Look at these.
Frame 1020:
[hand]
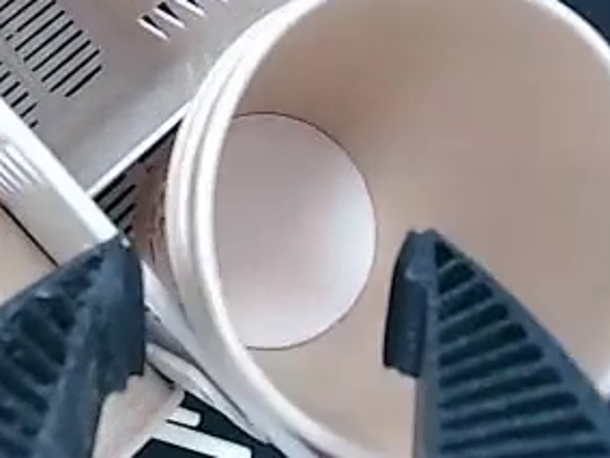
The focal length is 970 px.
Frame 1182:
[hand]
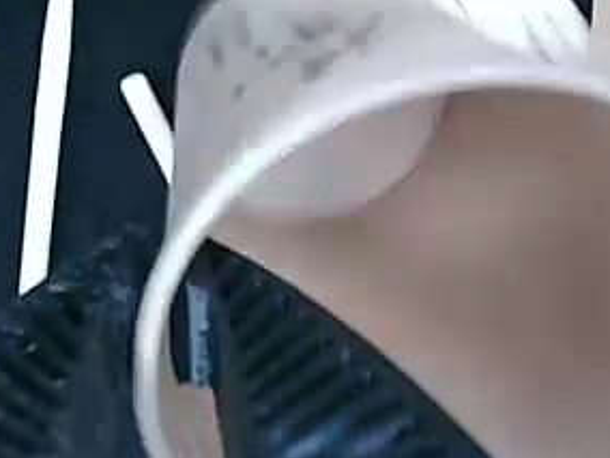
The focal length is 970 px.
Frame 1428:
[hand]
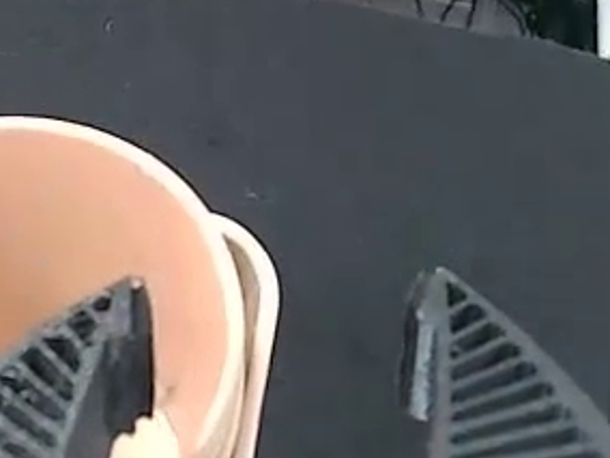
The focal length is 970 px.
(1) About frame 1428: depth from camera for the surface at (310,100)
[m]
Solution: 0.375 m
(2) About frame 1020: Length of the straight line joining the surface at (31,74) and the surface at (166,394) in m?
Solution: 0.119 m
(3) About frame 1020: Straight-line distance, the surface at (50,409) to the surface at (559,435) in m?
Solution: 0.052 m
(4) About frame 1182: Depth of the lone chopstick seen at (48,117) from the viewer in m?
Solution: 0.198 m
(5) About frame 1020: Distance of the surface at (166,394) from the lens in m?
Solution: 0.241 m
